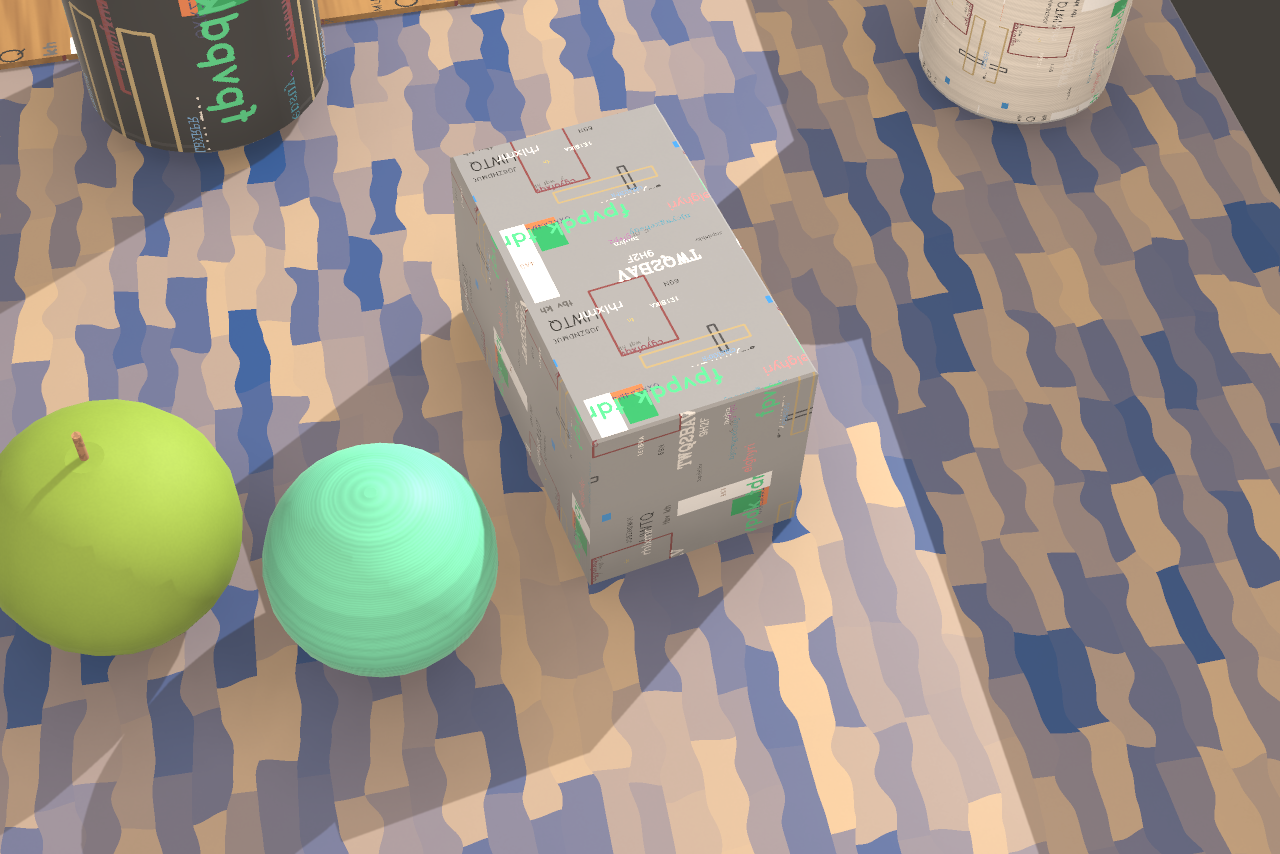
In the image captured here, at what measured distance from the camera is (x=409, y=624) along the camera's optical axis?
475 millimetres

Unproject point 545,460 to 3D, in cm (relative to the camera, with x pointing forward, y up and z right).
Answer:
(54.4, -1.0, -2.9)

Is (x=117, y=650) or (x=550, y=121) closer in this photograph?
(x=117, y=650)

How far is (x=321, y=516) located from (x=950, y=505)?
20.4 cm

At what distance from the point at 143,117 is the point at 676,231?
21.6cm

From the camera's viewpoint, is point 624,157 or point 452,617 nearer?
point 452,617

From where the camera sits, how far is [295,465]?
1.843 feet

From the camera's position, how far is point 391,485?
18.80 inches

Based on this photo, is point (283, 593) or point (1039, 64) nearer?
point (283, 593)

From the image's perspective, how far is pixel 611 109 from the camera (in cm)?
66.6

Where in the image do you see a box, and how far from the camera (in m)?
(630, 341), 0.501 m

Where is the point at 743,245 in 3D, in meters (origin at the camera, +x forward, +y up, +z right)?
(0.625, 0.065, 0.037)

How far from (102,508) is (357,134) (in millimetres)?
228

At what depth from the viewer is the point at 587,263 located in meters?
0.52

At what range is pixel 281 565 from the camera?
0.48 metres

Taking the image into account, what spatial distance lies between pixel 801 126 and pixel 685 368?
7.85 inches

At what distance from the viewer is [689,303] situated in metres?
0.51

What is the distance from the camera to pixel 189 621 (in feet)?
1.63
